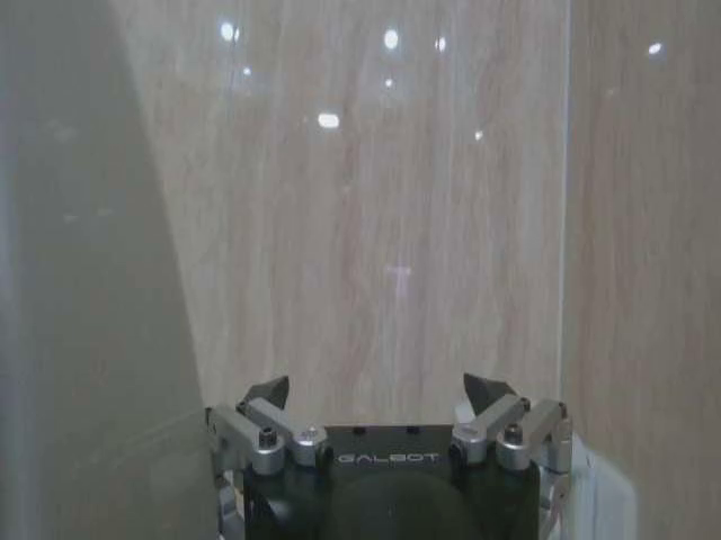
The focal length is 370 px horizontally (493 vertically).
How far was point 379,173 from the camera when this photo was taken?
52.9cm

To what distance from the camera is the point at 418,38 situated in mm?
537

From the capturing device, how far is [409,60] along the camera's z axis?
0.535m

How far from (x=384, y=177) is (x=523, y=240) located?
0.214m

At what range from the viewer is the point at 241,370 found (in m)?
0.517

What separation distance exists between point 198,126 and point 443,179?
362 millimetres

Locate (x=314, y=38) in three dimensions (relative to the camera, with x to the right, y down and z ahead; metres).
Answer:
(-0.073, -0.264, 0.533)

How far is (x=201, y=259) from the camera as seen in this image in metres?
0.520

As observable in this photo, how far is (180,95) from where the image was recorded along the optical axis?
52.5 cm

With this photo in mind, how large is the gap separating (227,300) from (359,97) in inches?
11.61

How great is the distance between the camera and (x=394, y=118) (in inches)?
20.91

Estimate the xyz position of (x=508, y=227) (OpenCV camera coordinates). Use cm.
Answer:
(21.1, -5.4, 52.9)

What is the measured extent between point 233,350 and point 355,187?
249 millimetres

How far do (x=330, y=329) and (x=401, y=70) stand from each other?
0.304 metres

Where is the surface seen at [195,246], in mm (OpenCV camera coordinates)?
(-244, -32, 520)

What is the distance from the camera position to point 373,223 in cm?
52.8

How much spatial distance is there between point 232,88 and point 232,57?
0.035 metres

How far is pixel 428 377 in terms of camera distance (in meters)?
0.525
